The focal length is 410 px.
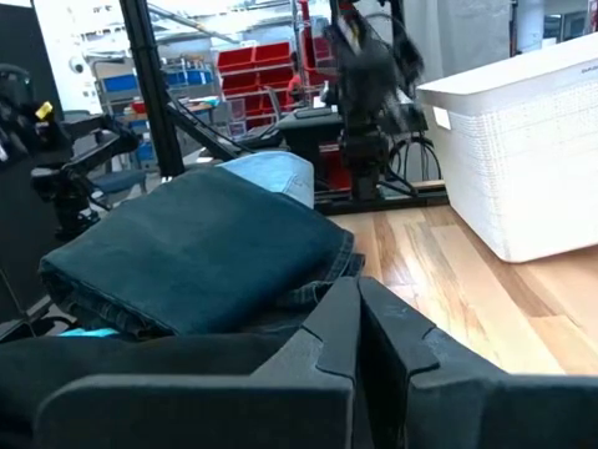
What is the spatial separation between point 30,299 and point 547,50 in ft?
9.986

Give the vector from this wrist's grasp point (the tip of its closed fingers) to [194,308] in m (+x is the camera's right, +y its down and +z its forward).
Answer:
(-0.119, 0.066, 0.303)

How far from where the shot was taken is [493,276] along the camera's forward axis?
48.3 cm

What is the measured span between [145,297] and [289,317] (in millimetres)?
151

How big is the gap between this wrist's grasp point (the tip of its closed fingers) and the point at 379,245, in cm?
52.2

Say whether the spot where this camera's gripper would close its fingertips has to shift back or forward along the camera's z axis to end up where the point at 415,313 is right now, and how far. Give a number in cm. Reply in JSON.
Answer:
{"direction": "back", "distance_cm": 2.8}

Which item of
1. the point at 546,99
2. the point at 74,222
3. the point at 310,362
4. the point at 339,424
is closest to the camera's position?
the point at 339,424

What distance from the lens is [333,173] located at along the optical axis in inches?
45.22

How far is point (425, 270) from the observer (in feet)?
1.709

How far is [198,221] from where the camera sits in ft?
1.605

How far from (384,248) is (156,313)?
13.33 inches

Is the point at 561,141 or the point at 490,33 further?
the point at 490,33

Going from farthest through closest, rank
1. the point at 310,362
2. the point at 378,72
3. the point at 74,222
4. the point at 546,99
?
the point at 74,222 → the point at 378,72 → the point at 546,99 → the point at 310,362

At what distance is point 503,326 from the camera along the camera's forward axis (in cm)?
39.1

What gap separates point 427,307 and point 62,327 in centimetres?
42.2

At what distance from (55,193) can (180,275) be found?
57.2 centimetres

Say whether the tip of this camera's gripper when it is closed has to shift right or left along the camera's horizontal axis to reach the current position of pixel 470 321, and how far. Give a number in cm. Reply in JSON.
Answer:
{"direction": "right", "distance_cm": 16.1}

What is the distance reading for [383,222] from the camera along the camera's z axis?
0.704 meters

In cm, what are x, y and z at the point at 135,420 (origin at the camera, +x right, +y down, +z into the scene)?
(-1.4, 1.7, 3.5)

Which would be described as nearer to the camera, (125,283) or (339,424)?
(339,424)

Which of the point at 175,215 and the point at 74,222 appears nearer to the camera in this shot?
the point at 175,215

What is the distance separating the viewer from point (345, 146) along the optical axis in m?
0.723

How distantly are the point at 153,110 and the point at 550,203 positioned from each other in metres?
0.651

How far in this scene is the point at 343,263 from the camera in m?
0.509

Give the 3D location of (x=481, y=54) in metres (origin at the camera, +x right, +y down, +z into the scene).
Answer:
(0.985, -0.917, 2.142)

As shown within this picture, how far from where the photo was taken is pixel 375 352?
80 millimetres

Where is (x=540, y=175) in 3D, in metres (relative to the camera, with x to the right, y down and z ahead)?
(0.271, -0.055, 0.443)
